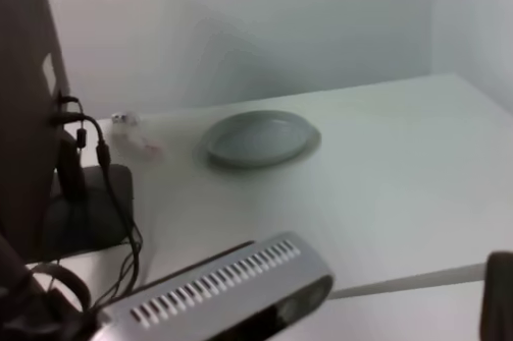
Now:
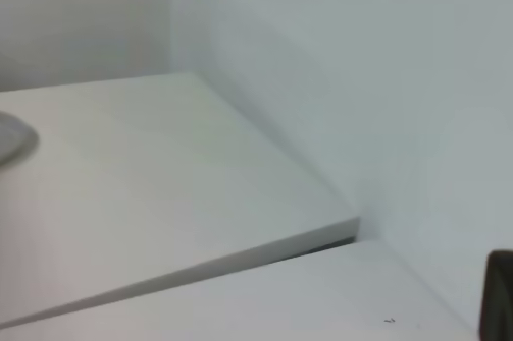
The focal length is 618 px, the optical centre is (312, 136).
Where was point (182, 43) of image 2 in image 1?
[447, 44]
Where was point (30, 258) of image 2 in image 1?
[316, 243]
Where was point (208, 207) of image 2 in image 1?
[481, 207]
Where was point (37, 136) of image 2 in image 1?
[319, 135]
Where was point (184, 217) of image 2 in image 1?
[456, 216]
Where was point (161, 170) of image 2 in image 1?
[432, 169]
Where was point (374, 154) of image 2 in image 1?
out of view
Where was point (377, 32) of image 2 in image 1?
out of view
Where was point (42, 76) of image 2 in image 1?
[319, 82]
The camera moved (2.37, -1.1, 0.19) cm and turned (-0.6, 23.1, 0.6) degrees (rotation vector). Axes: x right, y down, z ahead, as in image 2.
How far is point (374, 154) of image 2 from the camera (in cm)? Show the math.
Same point in image 1: out of view, so can't triangulate
Estimated depth ≈ 75.0 cm
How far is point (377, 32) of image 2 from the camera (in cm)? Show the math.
Same point in image 1: out of view, so can't triangulate
Estimated depth ≈ 70.8 cm
